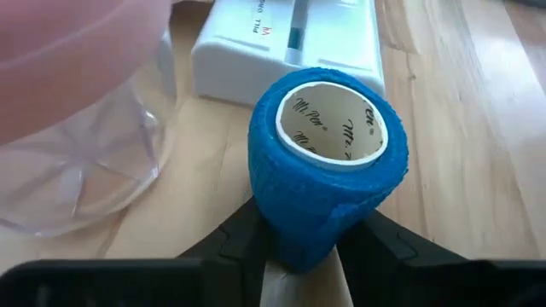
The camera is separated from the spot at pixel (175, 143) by 4.8 inches.
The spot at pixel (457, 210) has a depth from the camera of 5.1 inches.
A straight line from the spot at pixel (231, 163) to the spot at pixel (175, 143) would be 1.0 inches long.
